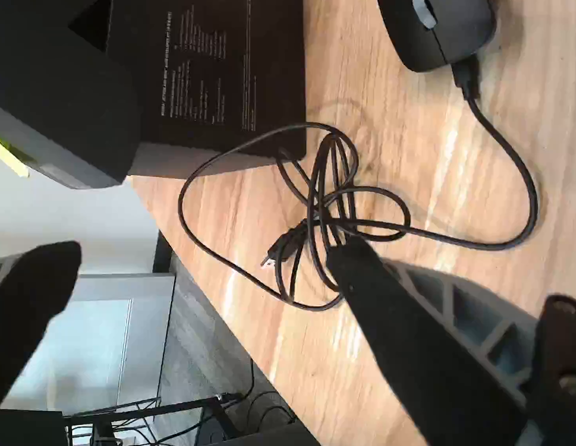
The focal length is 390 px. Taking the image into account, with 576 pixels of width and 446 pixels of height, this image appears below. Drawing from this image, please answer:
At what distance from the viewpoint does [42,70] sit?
17.4cm

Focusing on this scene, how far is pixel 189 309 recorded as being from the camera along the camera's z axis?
217.7 cm

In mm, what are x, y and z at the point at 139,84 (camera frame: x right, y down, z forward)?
(-87, -82, 210)

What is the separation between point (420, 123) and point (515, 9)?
0.243 ft

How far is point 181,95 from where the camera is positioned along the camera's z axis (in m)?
0.227

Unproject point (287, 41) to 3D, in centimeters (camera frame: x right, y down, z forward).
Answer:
(0.4, -13.9, 28.1)

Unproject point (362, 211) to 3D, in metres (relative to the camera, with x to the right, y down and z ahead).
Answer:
(0.047, -0.007, 0.253)

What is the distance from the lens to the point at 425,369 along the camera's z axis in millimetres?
78

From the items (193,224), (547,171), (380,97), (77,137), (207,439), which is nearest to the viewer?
(547,171)

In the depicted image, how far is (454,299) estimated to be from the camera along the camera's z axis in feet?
0.271

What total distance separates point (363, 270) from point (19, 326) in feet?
0.263

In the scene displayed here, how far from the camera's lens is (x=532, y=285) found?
178mm

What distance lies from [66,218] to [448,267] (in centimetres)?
213.6

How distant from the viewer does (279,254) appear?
0.287 m

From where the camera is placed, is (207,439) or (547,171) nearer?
(547,171)

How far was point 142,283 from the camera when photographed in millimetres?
2234

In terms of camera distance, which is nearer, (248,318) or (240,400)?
(248,318)

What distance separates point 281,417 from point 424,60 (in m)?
1.555

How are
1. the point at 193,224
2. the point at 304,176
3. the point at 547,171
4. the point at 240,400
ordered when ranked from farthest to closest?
the point at 240,400 > the point at 193,224 > the point at 304,176 > the point at 547,171

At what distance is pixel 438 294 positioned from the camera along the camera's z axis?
8.4 cm

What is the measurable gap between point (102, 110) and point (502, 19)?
215 millimetres

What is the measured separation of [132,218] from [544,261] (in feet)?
7.299

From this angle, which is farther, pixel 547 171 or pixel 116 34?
pixel 116 34
